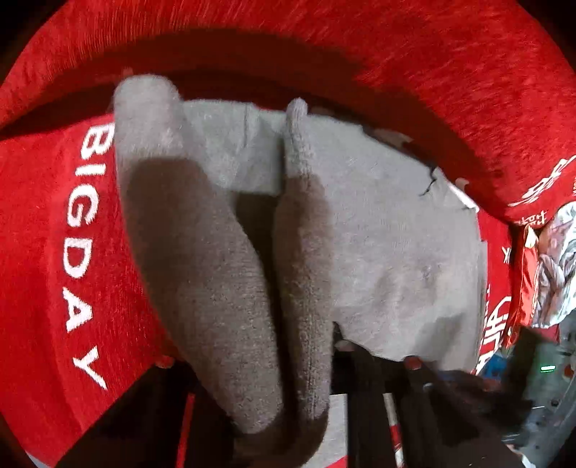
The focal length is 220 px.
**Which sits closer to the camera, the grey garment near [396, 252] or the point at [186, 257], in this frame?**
The point at [186, 257]

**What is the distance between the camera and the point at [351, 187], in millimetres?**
185 millimetres

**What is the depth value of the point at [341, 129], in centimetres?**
19.3 centimetres

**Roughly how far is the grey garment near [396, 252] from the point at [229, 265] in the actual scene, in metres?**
0.168 metres

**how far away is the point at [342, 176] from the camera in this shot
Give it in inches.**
7.2 inches

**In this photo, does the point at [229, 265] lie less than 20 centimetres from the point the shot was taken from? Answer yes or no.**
Yes

